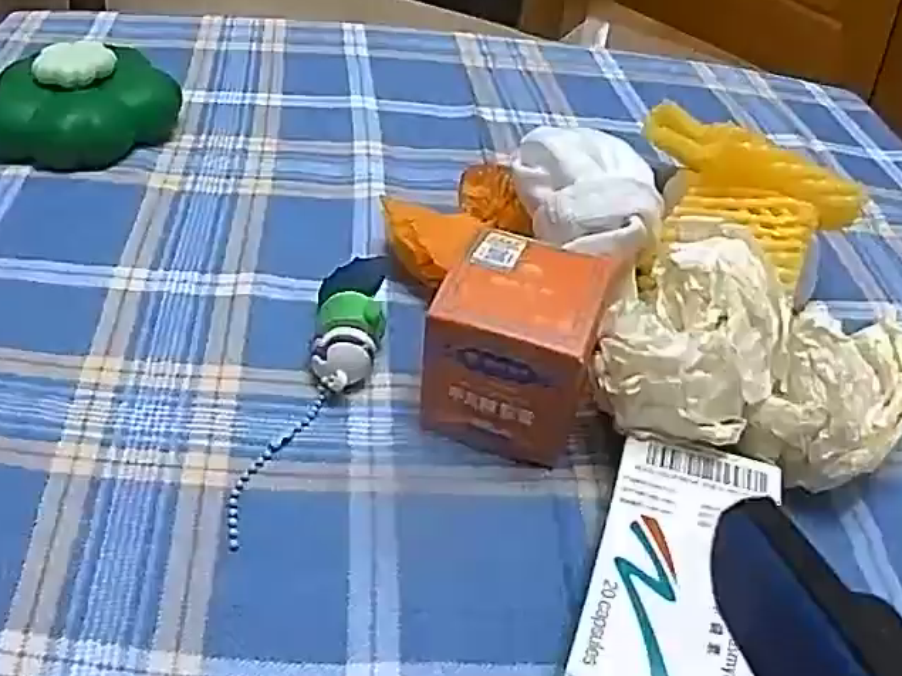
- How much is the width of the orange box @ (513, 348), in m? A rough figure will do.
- ~0.05 m
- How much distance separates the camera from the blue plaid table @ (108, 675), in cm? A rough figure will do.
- ~19 cm
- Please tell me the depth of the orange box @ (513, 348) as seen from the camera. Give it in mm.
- ~228 mm
